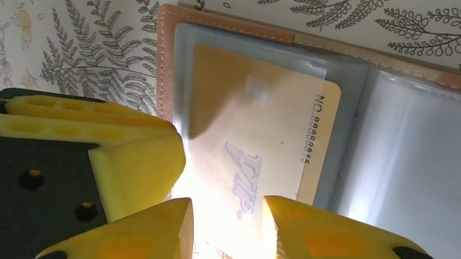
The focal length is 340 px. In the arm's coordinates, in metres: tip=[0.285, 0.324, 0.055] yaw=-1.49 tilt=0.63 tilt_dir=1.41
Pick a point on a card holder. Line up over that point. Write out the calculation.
Card holder: at (402, 162)
Where the gripper would land: (276, 166)
Error right in the picture ~ 0.037 m
Error up in the picture ~ 0.012 m
Picture right, in the arm's axes = (cos(yaw), sin(yaw)) = (cos(-1.49), sin(-1.49)) = (0.081, -0.997)
Picture up, in the arm's axes = (-sin(yaw), cos(yaw)) = (0.997, 0.081)
Move = error right * picture right + error up * picture up = 0.037 * (0.081, -0.997) + 0.012 * (0.997, 0.081) = (0.015, -0.036) m
Target = tip + move = (0.285, 0.324) + (0.015, -0.036) = (0.300, 0.288) m
Distance to move = sqrt(0.015**2 + (-0.036)**2) = 0.039 m
Lined up before the move (within 0.02 m)? 0.039 >= 0.02, so no
